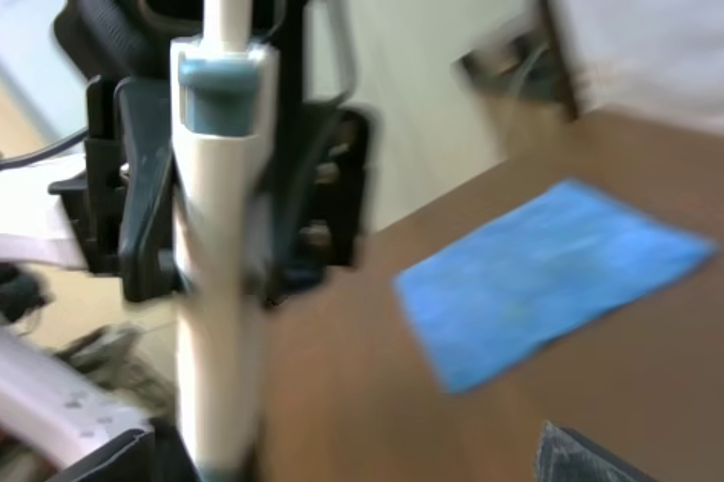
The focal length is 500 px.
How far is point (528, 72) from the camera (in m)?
1.270
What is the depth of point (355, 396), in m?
0.627
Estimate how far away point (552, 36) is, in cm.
95.0
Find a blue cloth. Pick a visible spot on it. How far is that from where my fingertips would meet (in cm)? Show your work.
Where the fingertips would meet: pixel (350, 459), depth ≈ 9.7 cm
Blue cloth: pixel (571, 255), depth ≈ 63.3 cm
Forward = object depth − fingertip depth = 63.3 − 9.7 = 53.6 cm
Right of the fingertips ≈ 28.1 cm
Down from the fingertips ≈ -6.6 cm
Distance = √(forward² + right² + down²) = √(53.6² + 28.1² + (-6.6)²) = 60.9 cm
